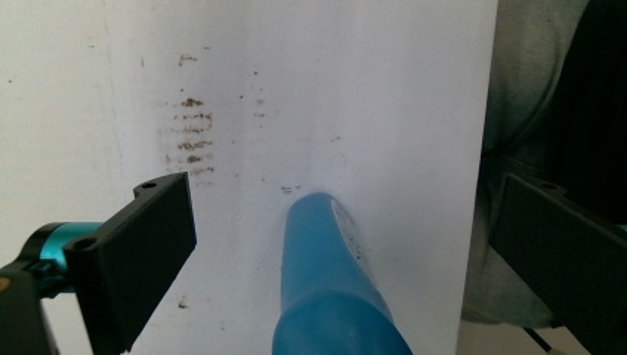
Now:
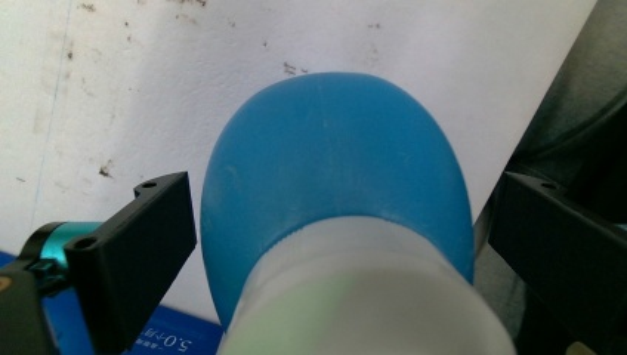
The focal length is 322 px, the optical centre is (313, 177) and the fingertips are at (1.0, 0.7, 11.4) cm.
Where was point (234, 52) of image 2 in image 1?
[243, 193]
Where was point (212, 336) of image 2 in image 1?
out of view
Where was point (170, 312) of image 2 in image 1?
out of view
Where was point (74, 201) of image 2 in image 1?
[167, 333]
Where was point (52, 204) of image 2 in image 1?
[152, 340]
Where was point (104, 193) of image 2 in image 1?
[186, 320]
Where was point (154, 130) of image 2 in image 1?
[208, 263]
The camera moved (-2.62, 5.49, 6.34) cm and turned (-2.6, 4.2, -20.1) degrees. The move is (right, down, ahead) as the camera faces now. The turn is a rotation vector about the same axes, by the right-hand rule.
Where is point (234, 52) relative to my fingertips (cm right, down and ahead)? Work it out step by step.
In image 1: (243, 193)
Lens distortion: small
With the camera's turn undone = (243, 193) rotated by (2.6, -4.2, 20.1) degrees = (220, 149)
Shift in y = 149 - 52 = 97 px
Pixels from centre = 149 - 177 = -28 px
Depth = (focal length * move down - pixels from centre * move ahead) / shift = (322 * 5.49 - (-28) * 6.34) / 97 = (1767.78 - (-177.52)) / 97 = 1945.3 / 97 = 20.1 cm
Right of the camera = (x - centre x) * depth / focal length = (234 - 313) * 20.1 / 322 = -4.9 cm
Down from the camera = (y - centre y) * depth / focal length = (52 - 177) * 20.1 / 322 = -7.8 cm
Offset = (right, down, depth) - fingertips = (-4.9, -7.8, 20.1) - (1.0, 0.7, 11.4) = (-5.9, -8.5, 8.7) cm
If I closed now, would that point be between the fingertips? no
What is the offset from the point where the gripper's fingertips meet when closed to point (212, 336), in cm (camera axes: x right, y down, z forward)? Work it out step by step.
In image 1: out of view, so can't triangulate
Estimated depth ≈ 23.7 cm
Right of the camera = (x - centre x) * depth / focal length = (212 - 313) * 23.7 / 322 = -7.4 cm
Down from the camera = (y - centre y) * depth / focal length = (336 - 177) * 23.7 / 322 = 11.7 cm
Offset = (right, down, depth) - fingertips = (-7.4, 11.7, 23.7) - (1.0, 0.7, 11.4) = (-8.4, 11.0, 12.3) cm
If I closed now, would that point be between the fingertips? no
